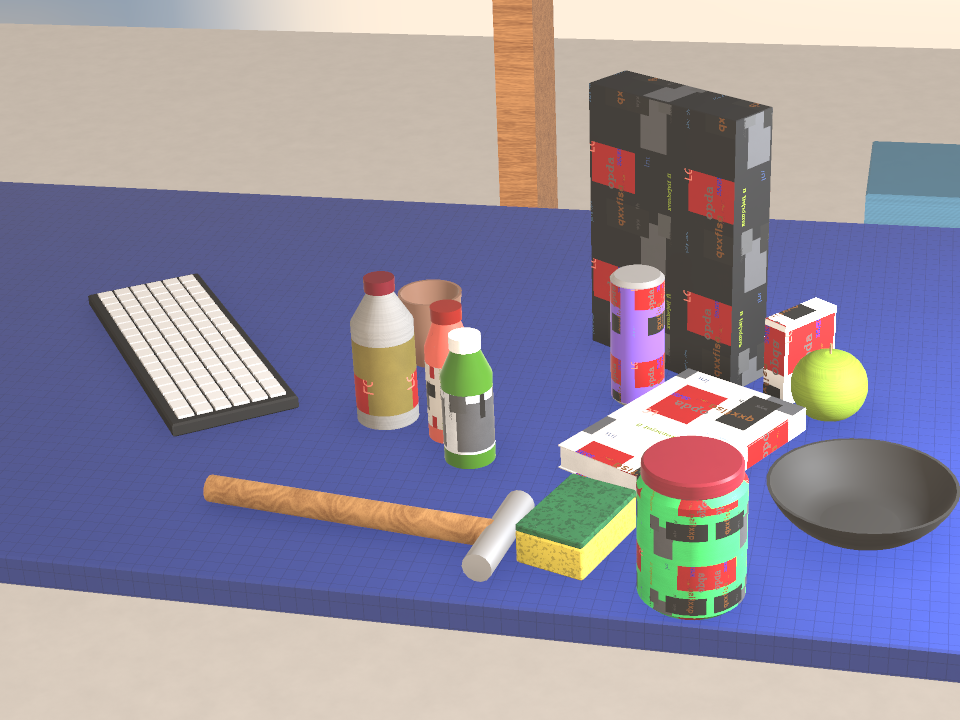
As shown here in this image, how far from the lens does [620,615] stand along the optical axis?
1.46m

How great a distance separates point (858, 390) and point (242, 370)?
2.035 feet

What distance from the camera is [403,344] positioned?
1.73 meters

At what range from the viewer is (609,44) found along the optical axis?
607.4cm

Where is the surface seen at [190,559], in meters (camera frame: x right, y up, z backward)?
(-0.251, -0.173, -1.558)

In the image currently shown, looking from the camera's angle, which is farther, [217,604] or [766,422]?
[766,422]

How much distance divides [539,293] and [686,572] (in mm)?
669

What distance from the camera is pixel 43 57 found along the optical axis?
6.21 m

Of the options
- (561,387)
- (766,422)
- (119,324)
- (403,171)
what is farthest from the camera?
(403,171)

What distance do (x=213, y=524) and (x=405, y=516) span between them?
17.9 cm

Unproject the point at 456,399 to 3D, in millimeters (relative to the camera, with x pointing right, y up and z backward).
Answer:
(-22, -36, -1650)

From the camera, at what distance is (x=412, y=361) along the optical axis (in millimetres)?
1743

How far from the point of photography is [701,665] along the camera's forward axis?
2.90 m

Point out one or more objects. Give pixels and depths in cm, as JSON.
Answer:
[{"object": "box", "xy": [795, 342], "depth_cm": 174.1}, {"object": "sponge", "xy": [576, 526], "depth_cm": 150.9}]

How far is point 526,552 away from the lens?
1.52 meters

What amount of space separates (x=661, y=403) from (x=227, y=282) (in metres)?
0.61

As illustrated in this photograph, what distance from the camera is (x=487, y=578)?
1.50 m
